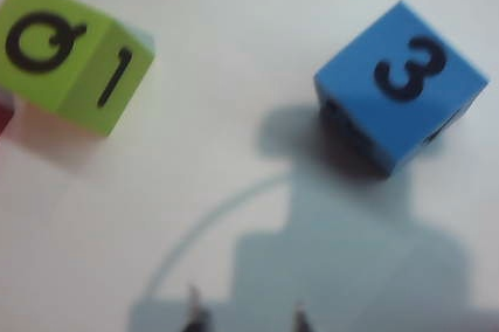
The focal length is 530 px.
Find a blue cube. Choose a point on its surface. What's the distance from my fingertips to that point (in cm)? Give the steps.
Where the fingertips would meet: pixel (249, 323), depth: about 9.6 cm
Blue cube: pixel (397, 85), depth: about 21.5 cm
Forward = object depth - fingertip depth = 21.5 - 9.6 = 11.9 cm
Right of the fingertips: about 4.9 cm
Down from the fingertips: about -4.9 cm
Distance = sqrt(forward^2 + right^2 + down^2) = sqrt(11.9^2 + 4.9^2 + (-4.9)^2) = 13.8 cm
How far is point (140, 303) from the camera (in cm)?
25.3
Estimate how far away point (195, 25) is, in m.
0.286
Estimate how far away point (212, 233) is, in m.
0.258
